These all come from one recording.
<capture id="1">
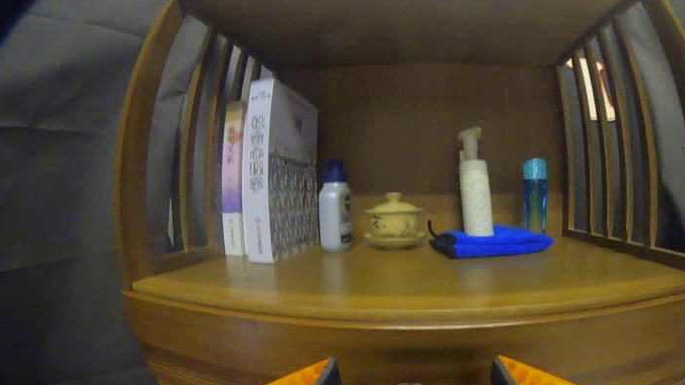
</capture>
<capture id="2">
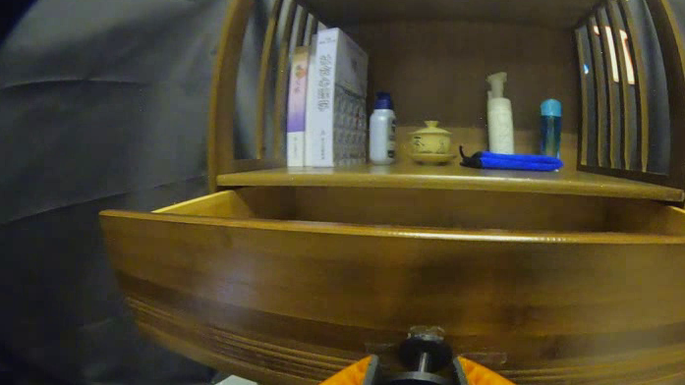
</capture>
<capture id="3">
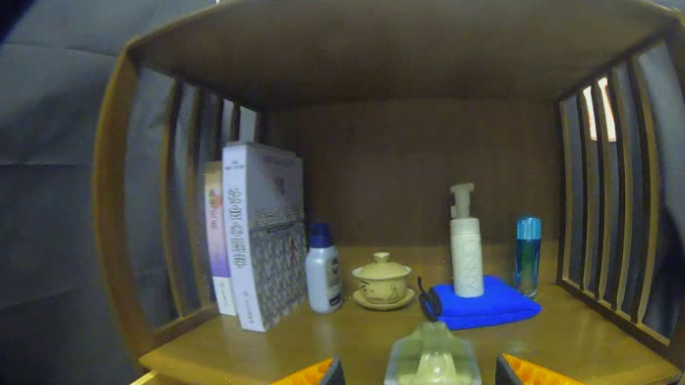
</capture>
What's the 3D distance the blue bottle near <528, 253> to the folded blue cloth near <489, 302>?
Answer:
10.0 centimetres.
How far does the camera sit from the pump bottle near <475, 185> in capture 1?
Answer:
42.9 centimetres.
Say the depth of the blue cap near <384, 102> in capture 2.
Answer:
50.8 centimetres.
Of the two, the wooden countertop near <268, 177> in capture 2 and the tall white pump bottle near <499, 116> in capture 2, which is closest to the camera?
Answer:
The wooden countertop.
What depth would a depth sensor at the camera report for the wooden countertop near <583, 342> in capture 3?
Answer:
22.8 centimetres.
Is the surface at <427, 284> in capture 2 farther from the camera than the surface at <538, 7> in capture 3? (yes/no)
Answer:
No.
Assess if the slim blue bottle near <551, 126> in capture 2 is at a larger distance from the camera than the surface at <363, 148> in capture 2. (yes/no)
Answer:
No.
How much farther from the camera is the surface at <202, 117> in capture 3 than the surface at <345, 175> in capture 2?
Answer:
9.7 centimetres.
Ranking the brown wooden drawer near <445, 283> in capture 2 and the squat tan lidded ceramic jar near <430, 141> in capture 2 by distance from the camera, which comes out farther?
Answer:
The squat tan lidded ceramic jar.
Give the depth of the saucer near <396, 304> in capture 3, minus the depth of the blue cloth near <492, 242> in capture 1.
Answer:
5.3 centimetres.
